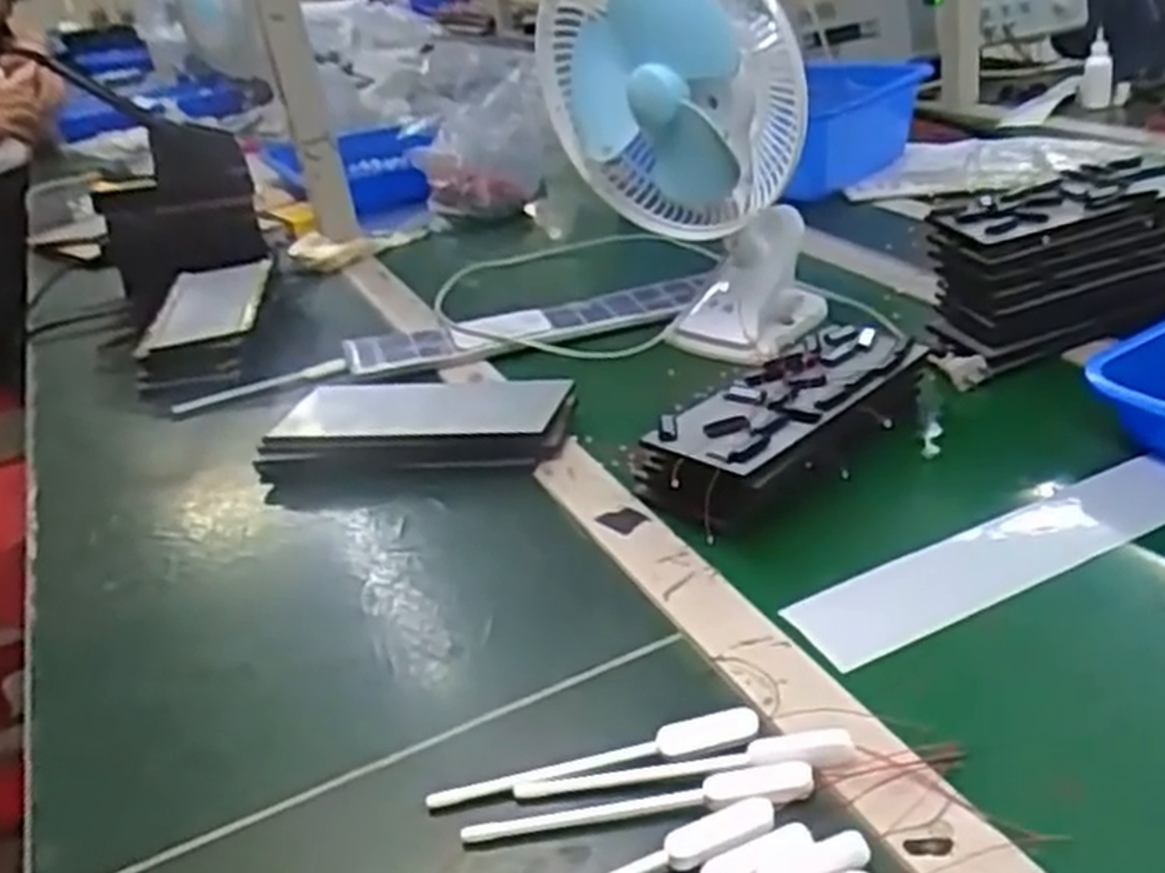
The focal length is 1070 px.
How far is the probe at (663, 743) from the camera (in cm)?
47.4
